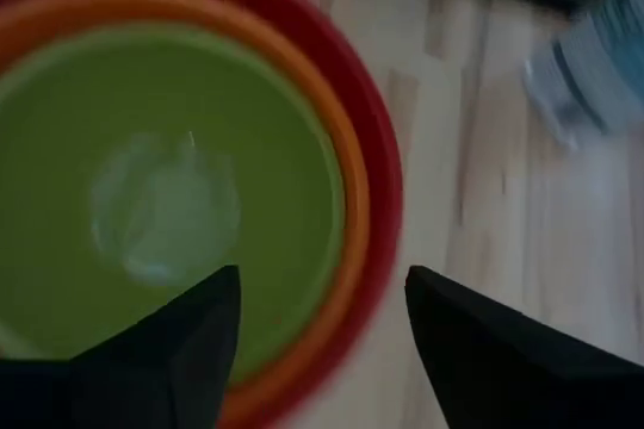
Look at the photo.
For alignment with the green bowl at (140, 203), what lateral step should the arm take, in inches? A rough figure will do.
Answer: Left 4 in
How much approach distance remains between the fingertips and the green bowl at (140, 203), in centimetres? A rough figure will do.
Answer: ~13 cm
